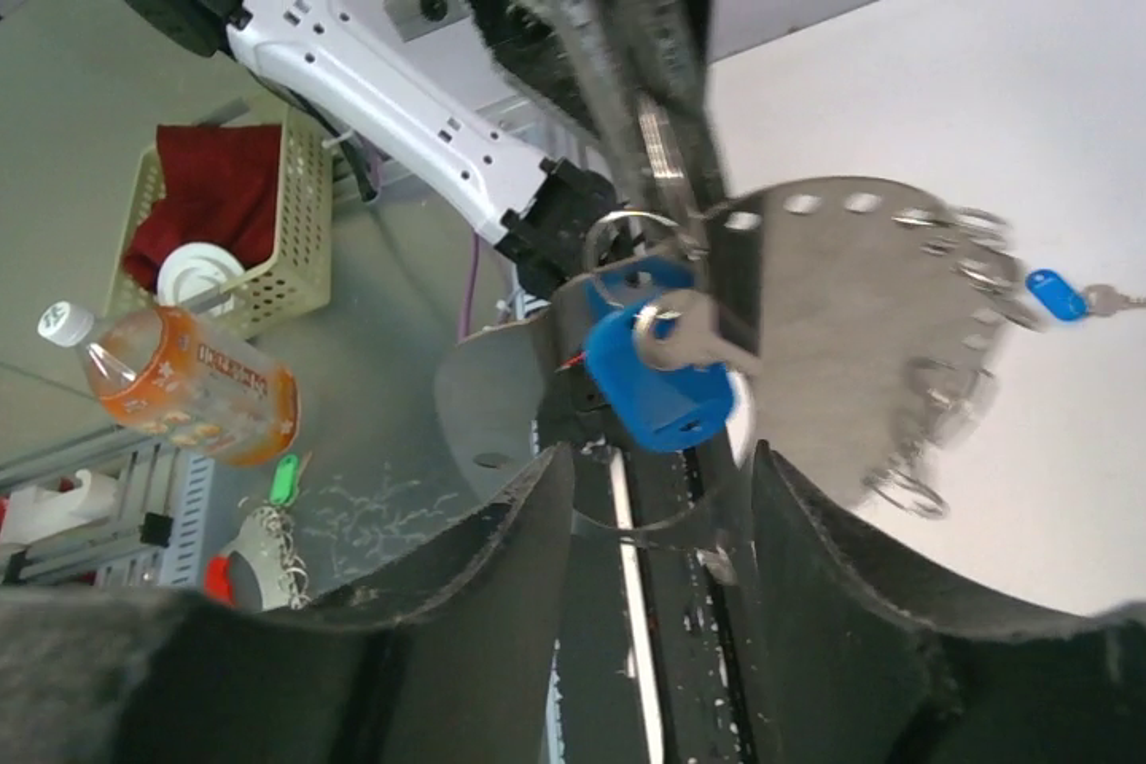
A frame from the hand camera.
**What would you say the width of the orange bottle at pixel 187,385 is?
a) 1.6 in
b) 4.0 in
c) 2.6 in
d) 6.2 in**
b

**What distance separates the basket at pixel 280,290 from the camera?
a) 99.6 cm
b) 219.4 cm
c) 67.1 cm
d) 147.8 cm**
c

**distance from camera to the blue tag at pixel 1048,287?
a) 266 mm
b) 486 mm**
b

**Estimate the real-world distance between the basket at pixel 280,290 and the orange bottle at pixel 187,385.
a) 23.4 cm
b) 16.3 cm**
b

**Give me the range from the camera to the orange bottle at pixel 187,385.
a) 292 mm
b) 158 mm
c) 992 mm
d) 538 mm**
d

